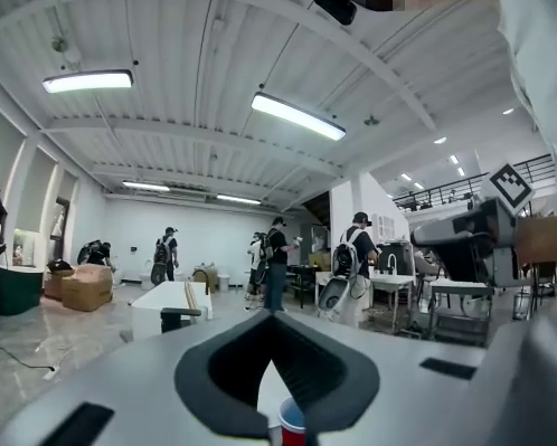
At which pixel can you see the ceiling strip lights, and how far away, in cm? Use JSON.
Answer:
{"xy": [299, 115], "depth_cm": 168.8}

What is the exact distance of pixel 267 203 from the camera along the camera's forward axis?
4.98 meters

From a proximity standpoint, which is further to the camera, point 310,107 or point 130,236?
point 130,236

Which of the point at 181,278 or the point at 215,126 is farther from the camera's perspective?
the point at 181,278

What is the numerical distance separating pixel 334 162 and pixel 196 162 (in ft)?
9.14

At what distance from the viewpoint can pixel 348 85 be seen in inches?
60.98

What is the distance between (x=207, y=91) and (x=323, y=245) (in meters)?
4.01

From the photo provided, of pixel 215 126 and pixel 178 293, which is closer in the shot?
pixel 178 293

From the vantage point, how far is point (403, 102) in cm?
161.7

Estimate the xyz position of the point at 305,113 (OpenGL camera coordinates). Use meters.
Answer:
(0.301, 1.184, -1.660)

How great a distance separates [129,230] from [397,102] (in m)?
5.83

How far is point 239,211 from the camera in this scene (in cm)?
474.9

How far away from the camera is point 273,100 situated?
59.03 inches

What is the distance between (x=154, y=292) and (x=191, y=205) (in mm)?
3130

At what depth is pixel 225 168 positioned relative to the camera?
345.1cm

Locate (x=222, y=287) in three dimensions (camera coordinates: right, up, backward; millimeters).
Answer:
(-1526, -1758, -4259)

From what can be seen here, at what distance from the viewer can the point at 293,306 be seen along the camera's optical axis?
3.16 meters

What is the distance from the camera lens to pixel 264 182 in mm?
4202
